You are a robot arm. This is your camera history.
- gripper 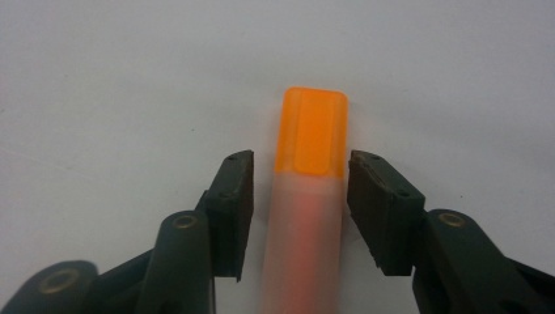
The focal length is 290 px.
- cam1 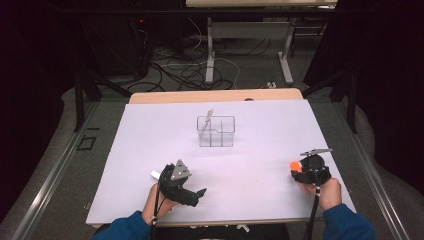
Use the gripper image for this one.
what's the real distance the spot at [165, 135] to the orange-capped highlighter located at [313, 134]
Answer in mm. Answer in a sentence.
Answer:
A straight line from the spot at [165, 135] to the orange-capped highlighter located at [313, 134] would be 63 mm long.
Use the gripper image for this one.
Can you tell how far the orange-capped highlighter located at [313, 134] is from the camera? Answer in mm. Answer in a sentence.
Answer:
In camera coordinates, the orange-capped highlighter located at [313, 134] has a depth of 112 mm.
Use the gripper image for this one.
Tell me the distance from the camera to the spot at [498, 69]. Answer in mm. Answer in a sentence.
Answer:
The range from the camera to the spot at [498, 69] is 132 mm.
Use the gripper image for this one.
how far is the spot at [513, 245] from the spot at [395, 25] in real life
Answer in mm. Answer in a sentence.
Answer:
The real-world distance between the spot at [395, 25] and the spot at [513, 245] is approximately 108 mm.
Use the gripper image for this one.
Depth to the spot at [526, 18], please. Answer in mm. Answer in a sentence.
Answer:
The estimated depth of the spot at [526, 18] from the camera is 139 mm.
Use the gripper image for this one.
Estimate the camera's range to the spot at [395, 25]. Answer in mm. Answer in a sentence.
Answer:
Relative to the camera, the spot at [395, 25] sits at a depth of 138 mm.
